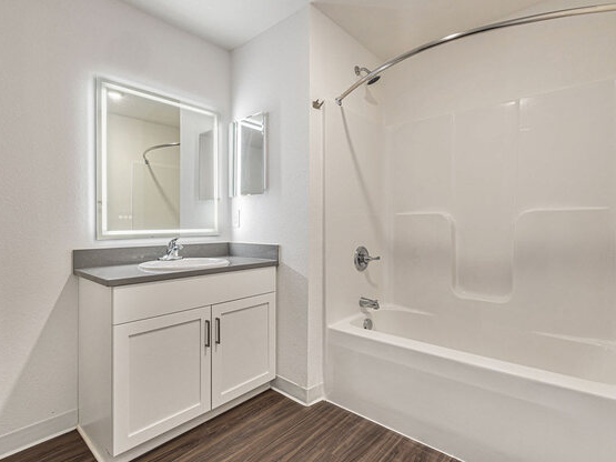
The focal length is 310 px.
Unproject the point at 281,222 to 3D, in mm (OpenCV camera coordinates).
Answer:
(-172, -56, 2139)

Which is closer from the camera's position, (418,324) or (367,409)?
(367,409)

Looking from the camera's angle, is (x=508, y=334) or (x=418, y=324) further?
(x=418, y=324)

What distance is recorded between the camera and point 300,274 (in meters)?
2.01

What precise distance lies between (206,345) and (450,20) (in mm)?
2516

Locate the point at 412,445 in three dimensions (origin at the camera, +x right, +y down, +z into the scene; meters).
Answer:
(0.52, 1.06, 1.52)

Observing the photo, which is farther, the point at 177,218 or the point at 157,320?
the point at 177,218

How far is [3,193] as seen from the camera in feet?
5.33

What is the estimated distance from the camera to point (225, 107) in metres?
2.54

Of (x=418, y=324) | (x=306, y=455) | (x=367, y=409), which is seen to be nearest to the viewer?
(x=306, y=455)

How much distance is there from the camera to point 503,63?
1966mm

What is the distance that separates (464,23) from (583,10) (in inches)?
41.2

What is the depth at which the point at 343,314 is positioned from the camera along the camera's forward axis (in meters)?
2.14

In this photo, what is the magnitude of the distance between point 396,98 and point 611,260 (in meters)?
1.79

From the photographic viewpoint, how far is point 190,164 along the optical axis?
2.38 m

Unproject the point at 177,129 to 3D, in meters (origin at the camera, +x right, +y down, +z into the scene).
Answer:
(-0.91, -0.72, 2.29)

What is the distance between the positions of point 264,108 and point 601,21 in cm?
204

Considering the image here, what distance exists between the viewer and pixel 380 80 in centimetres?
254

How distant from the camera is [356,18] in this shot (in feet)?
6.72

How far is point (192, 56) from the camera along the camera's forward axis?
234cm

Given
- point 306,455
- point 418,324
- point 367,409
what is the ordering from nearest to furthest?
point 306,455, point 367,409, point 418,324

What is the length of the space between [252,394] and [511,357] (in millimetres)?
1649

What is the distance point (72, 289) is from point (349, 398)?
167cm
